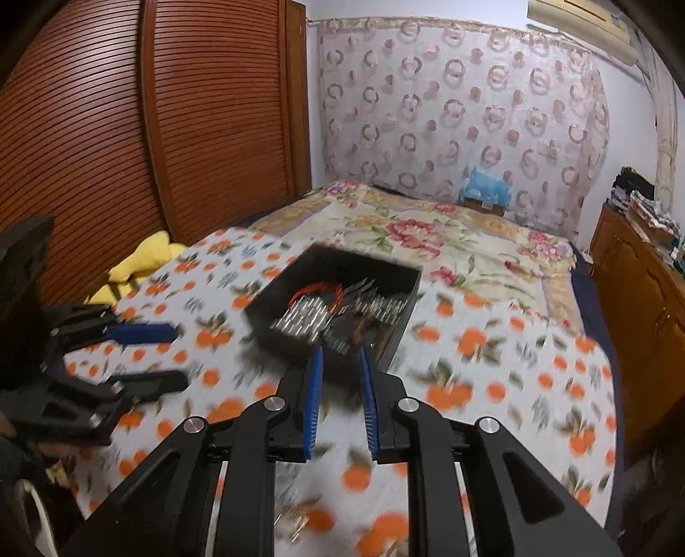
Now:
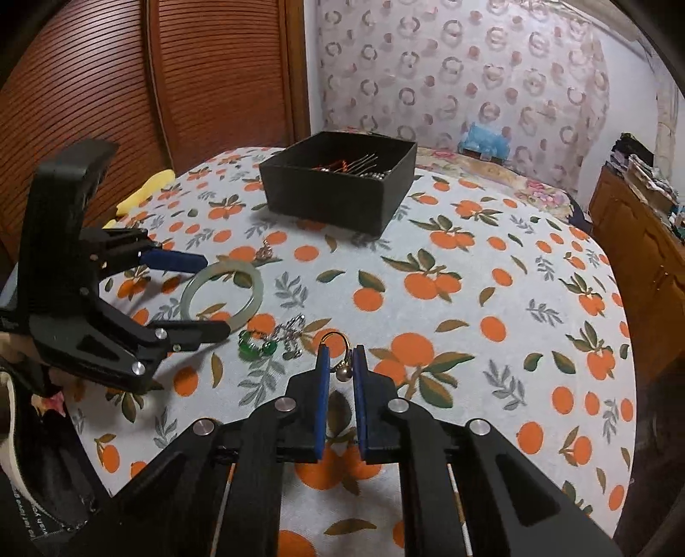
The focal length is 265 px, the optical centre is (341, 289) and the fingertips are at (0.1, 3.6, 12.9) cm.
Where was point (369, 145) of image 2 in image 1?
[367, 267]
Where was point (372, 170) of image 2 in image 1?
[371, 298]
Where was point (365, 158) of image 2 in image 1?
[363, 284]
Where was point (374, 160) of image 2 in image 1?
[373, 285]
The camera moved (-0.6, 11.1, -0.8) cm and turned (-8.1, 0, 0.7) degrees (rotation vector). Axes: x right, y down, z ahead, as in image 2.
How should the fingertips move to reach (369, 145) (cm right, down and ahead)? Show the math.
In image 1: (367, 267)
Lens distortion: too large to triangulate
Depth by eye ≈ 28.6 cm
Right of the camera ≈ 3.4 cm
Down from the camera ≈ -17.5 cm
Offset = (right, down, depth) - fingertips = (3.4, -17.5, 28.6) - (0.1, 3.6, 12.9) = (3.3, -21.1, 15.7) cm
Would closing now pinch that exact spot? no
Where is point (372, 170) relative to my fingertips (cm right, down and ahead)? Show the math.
In image 1: (371, 298)
Lens distortion: too large to triangulate
Depth by eye ≈ 30.4 cm
Right of the camera ≈ 3.9 cm
Down from the camera ≈ -14.8 cm
Offset = (right, down, depth) - fingertips = (3.9, -14.8, 30.4) - (0.1, 3.6, 12.9) = (3.8, -18.4, 17.5) cm
Would closing now pinch that exact spot? no
